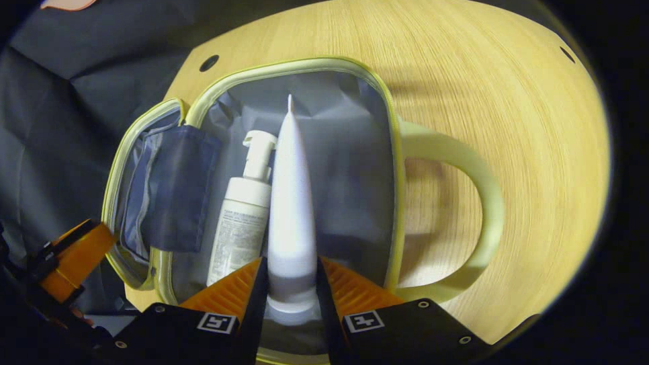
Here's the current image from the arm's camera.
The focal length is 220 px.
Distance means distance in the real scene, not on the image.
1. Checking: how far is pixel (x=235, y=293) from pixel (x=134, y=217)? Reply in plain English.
The vector from pixel (x=235, y=293) to pixel (x=134, y=217) has a length of 261 mm.
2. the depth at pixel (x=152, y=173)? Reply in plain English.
From the lens, pixel (x=152, y=173) is about 224 mm away.
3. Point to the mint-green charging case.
I don't see any mint-green charging case in this image.
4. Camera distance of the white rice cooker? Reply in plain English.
I can't answer that: there isn't a white rice cooker in the photo.
